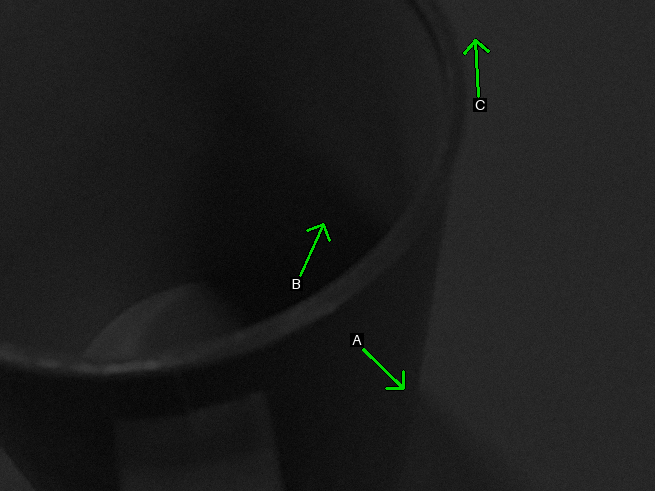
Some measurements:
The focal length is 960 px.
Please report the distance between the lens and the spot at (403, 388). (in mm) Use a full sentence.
The spot at (403, 388) appears at a camera distance of 144 mm.
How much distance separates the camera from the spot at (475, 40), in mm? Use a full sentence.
Seen from the camera, the spot at (475, 40) lies at a depth of 271 mm.
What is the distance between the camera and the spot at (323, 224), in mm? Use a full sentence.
As far as I can tell, the spot at (323, 224) is 192 mm from the camera.
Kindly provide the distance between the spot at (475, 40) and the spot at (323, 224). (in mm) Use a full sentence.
A straight line from the spot at (475, 40) to the spot at (323, 224) would be 103 mm long.
